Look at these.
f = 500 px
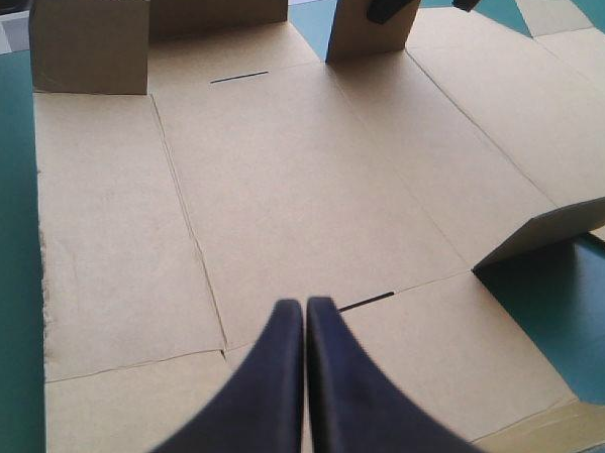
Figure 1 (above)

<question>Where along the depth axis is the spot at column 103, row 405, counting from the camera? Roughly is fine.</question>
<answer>About 11 inches</answer>
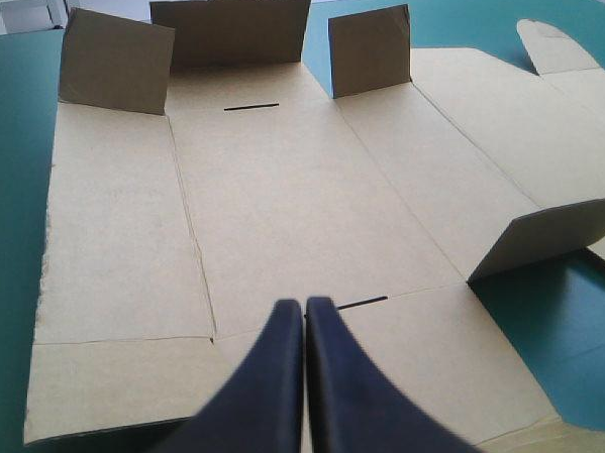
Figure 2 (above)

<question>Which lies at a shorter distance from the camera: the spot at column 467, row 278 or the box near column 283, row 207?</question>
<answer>The spot at column 467, row 278</answer>
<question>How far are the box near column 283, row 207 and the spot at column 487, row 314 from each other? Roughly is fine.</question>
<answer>About 7 inches</answer>
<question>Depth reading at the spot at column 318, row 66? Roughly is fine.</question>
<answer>About 24 inches</answer>
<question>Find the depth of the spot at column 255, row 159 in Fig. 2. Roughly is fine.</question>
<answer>About 18 inches</answer>
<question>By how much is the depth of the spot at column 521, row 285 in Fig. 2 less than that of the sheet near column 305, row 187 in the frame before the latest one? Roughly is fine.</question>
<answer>3 inches</answer>
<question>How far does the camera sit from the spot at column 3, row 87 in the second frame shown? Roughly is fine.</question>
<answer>About 21 inches</answer>
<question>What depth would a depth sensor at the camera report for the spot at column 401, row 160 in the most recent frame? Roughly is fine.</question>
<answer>About 19 inches</answer>
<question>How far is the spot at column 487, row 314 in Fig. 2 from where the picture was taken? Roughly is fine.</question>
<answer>About 14 inches</answer>
